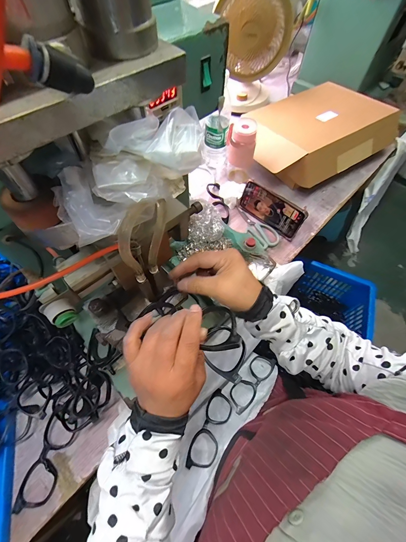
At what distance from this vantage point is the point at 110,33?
0.12 meters

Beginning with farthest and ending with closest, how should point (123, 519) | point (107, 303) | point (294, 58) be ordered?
point (294, 58) > point (107, 303) > point (123, 519)

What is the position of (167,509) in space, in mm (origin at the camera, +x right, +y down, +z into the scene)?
(-36, 238, 245)

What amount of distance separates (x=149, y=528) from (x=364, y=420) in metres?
0.23

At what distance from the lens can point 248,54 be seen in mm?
781

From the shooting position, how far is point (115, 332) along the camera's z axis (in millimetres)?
292

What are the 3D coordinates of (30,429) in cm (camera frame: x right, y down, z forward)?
(-27.7, 25.4, 39.4)

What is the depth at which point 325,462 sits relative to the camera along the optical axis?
21.9cm

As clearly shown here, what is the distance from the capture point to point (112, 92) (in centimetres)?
12.1

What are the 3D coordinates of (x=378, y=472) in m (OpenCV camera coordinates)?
(0.138, 0.159, 0.194)

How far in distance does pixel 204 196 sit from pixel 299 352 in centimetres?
48.6

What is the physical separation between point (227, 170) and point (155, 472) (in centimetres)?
69.1

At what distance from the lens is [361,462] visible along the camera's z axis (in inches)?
8.06

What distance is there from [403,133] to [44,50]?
3.535 feet

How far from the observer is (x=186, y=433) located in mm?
449

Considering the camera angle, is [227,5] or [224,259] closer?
[224,259]

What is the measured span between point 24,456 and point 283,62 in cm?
152.5

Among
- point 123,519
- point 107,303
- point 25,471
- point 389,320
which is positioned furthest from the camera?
point 389,320

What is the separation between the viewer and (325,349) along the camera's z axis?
329 mm

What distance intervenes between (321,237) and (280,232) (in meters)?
1.05

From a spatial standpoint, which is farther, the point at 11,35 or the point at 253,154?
the point at 253,154

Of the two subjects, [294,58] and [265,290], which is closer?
[265,290]

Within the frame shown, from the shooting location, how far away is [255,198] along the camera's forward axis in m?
0.61
